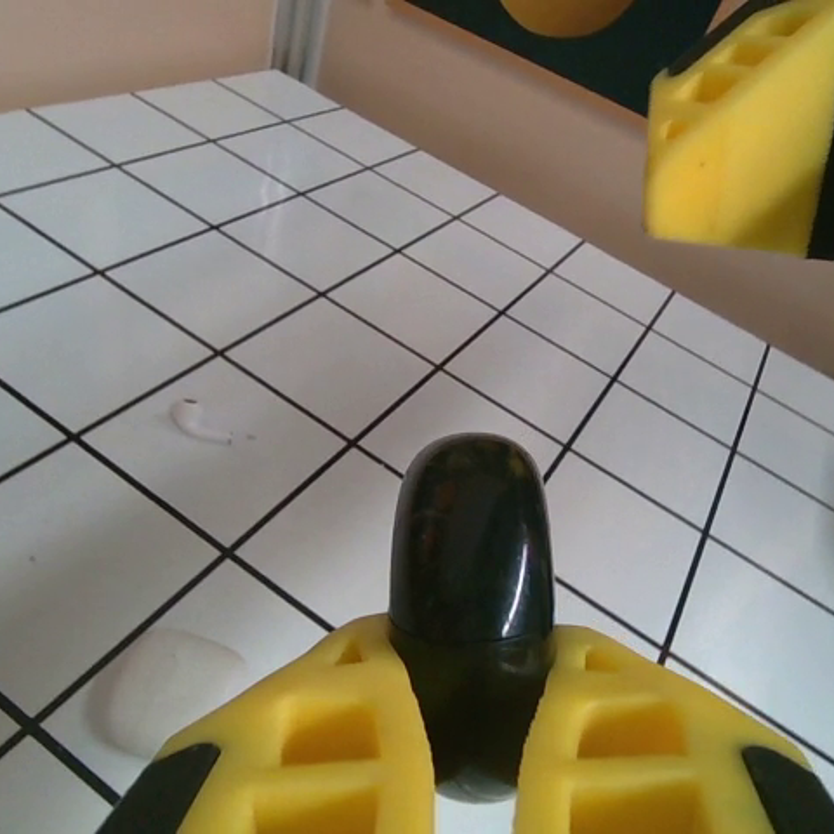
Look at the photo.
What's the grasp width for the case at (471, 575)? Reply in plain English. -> The width of the case at (471, 575) is 2.0 centimetres.
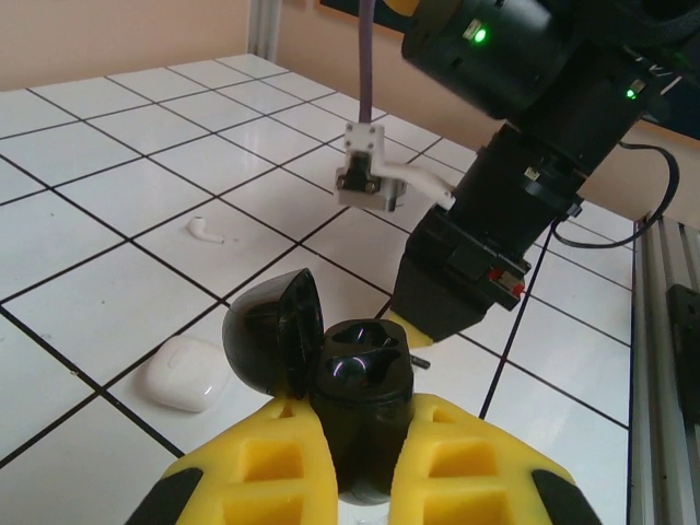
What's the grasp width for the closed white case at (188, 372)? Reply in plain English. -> The width of the closed white case at (188, 372) is 4.6 centimetres.
